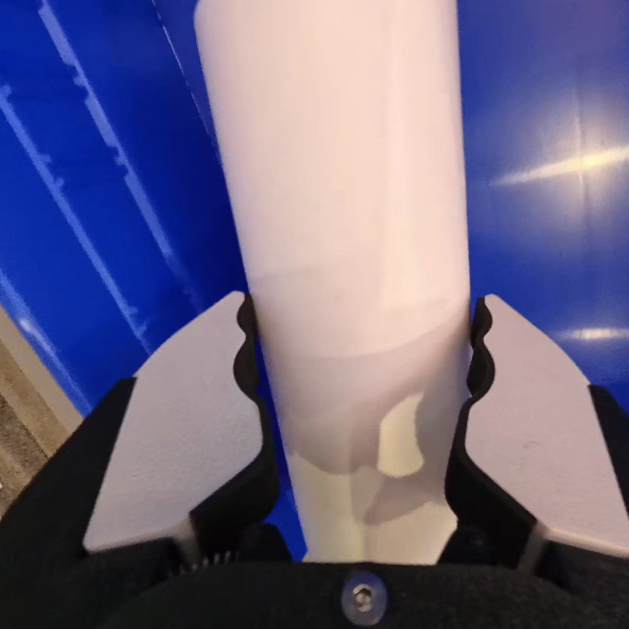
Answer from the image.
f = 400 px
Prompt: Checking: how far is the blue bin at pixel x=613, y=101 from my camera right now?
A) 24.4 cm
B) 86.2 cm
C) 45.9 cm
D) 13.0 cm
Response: D) 13.0 cm

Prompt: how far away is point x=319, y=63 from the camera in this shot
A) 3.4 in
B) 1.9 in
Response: A) 3.4 in

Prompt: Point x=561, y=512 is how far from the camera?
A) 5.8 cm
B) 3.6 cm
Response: A) 5.8 cm

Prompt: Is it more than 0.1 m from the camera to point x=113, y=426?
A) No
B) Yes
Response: A) No

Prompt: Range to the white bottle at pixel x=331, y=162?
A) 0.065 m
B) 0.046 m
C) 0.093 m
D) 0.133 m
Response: C) 0.093 m

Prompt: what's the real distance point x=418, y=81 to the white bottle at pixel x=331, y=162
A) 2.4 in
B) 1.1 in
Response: B) 1.1 in

